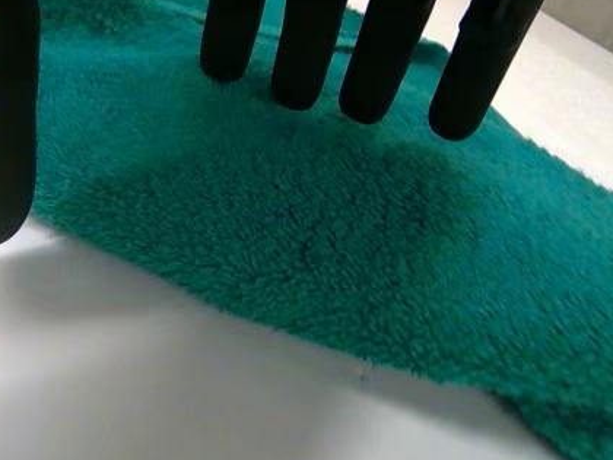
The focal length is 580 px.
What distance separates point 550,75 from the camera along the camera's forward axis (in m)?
0.450

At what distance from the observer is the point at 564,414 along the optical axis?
168 millimetres

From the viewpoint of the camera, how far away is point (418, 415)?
15.1cm

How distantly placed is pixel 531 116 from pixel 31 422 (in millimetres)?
325

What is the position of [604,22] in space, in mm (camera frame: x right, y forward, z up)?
(321, 654, 225)

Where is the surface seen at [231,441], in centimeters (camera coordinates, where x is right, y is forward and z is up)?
(-1.7, 12.9, -4.8)

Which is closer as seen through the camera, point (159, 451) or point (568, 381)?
point (159, 451)

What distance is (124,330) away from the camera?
13.7 centimetres

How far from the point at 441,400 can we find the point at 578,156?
0.744 ft

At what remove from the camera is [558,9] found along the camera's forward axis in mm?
679

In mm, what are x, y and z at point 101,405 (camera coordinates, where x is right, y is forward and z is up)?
(-45, 123, -39)

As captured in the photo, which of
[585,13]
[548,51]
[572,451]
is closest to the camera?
[572,451]

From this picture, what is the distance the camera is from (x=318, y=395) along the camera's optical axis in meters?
0.144

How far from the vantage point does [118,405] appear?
0.409ft

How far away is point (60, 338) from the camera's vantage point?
13.0cm

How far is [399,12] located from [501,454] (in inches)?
4.46

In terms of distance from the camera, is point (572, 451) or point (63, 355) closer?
point (63, 355)

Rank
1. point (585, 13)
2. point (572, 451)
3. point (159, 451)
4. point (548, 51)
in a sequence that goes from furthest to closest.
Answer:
1. point (585, 13)
2. point (548, 51)
3. point (572, 451)
4. point (159, 451)

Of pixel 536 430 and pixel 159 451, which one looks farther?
pixel 536 430

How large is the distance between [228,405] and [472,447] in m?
0.063

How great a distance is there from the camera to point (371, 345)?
162 mm

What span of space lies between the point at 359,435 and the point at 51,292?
83 mm
